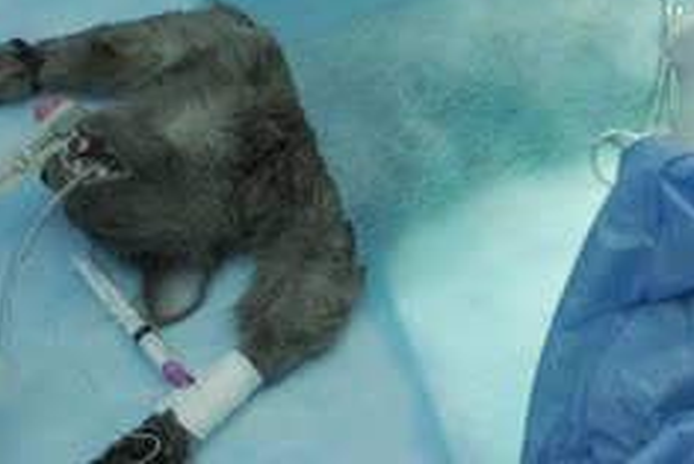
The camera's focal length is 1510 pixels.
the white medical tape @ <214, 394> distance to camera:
66.9 cm
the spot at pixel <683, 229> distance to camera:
55.9 cm
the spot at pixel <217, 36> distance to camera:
77.5 cm
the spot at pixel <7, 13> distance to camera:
84.6 cm
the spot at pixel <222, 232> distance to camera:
72.4 cm
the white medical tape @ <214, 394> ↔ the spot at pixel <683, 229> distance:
23.8 cm
